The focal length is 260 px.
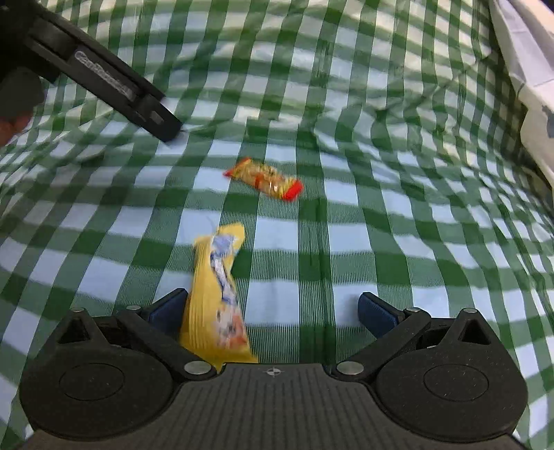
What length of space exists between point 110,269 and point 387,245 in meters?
0.203

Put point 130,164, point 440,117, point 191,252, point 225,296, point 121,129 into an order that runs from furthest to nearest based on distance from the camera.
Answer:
point 440,117
point 121,129
point 130,164
point 191,252
point 225,296

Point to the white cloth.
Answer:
(533, 69)

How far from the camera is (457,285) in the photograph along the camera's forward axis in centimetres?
16.5

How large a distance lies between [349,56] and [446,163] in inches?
8.53

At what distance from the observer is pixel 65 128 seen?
0.290m

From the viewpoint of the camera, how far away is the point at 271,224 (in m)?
0.195

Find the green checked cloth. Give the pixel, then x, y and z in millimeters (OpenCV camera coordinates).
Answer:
(346, 242), at (53, 8, 186)

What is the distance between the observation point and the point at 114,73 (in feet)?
0.335

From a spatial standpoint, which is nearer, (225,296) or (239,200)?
(225,296)

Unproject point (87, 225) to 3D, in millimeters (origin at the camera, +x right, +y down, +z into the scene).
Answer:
(-154, -6, 174)

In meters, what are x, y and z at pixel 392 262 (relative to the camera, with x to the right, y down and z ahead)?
(0.087, 0.022, 0.176)

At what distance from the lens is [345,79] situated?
33.0 centimetres

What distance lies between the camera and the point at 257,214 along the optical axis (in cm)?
20.1

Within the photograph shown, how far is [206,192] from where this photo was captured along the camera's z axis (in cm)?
21.2

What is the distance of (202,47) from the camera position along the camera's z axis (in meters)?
0.303

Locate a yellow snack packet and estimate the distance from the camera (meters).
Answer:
[218,294], 0.127 meters

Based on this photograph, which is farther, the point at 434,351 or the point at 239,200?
the point at 239,200

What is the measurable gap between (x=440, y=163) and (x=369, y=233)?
21.9 cm

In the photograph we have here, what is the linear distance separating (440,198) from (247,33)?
344 mm
